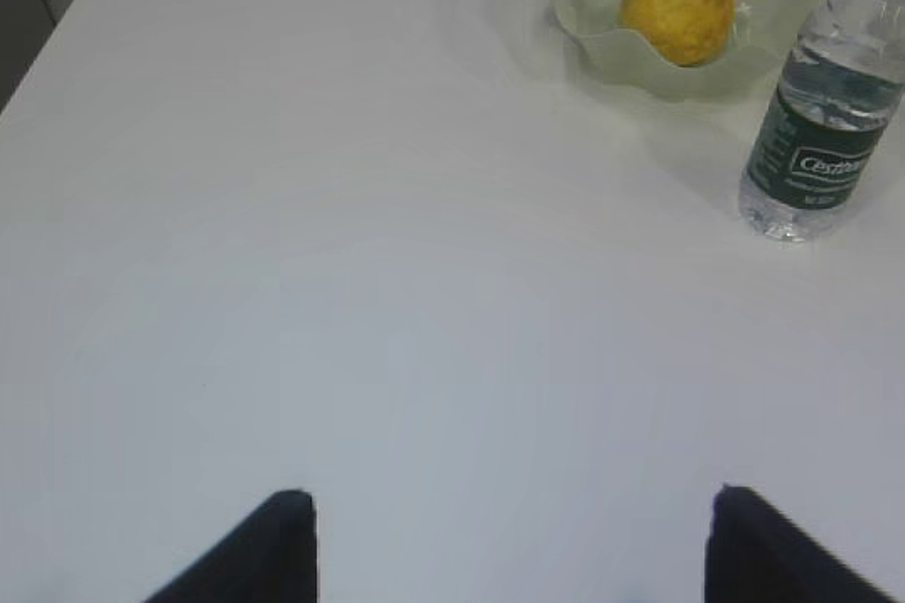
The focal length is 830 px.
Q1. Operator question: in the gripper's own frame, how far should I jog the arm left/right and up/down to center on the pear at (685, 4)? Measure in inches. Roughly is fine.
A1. right by 4, up by 3

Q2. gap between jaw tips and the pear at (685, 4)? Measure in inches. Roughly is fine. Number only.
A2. 17

